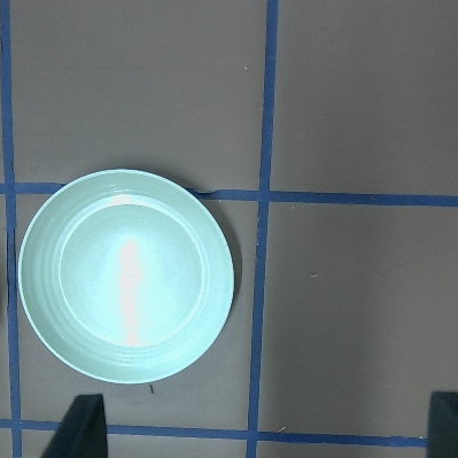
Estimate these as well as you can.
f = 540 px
Do we move right or left to line up with the plate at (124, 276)?
Answer:
Left.
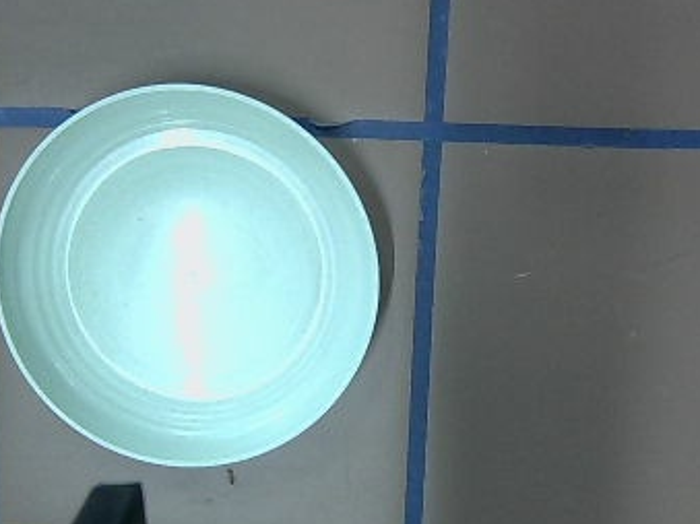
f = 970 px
Do we move right or left to line up with the plate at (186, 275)?
Answer:
Left.
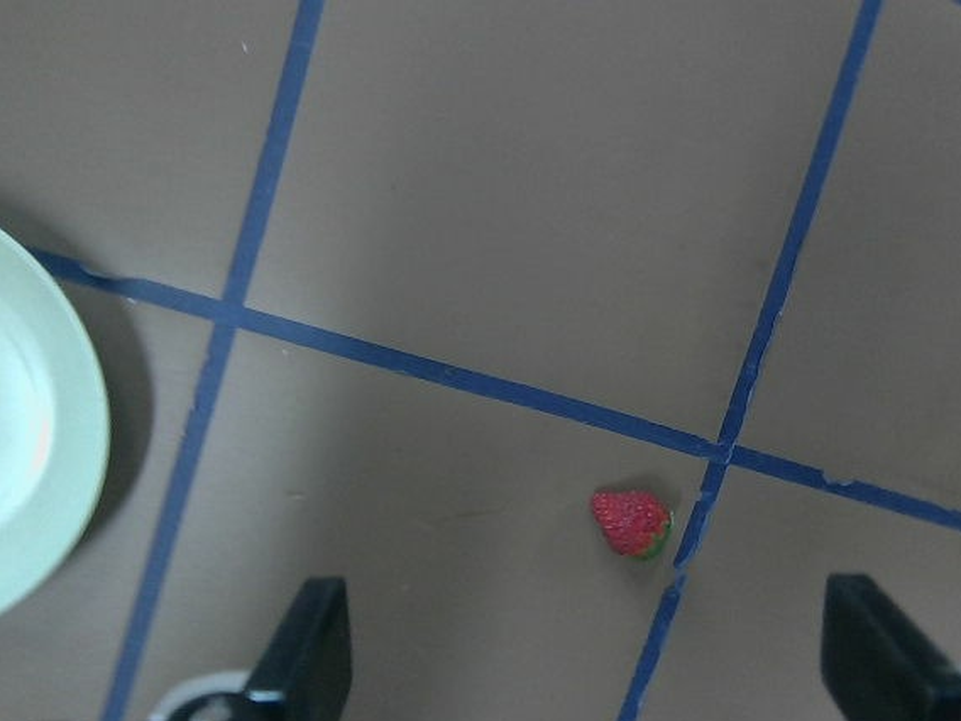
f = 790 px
Do we move right or left to line up with the plate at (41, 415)?
Answer:
Left.
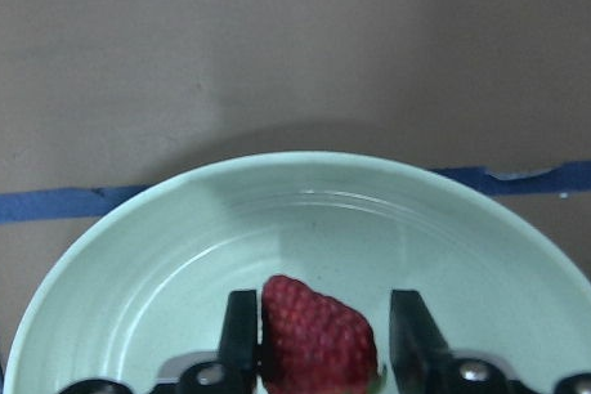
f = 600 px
Do we move right or left to line up with the plate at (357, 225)?
Answer:
Right.
